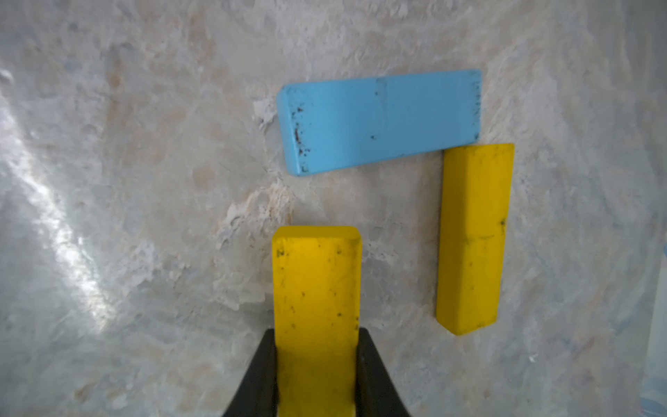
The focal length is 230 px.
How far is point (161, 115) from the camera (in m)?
0.078
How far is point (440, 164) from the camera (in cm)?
11.9
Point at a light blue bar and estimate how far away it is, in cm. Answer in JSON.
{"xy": [362, 120], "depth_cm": 8.6}
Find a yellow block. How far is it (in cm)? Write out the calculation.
Pixel: (316, 252)
Edges: (275, 321), (358, 321)
Apparent size = 358 - 275 = 83 px
Physical size ≈ 2.8 cm
Depth = focal length · physical size / apparent size = 230 · 2.8 / 83 = 7.8 cm
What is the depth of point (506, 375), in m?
0.169
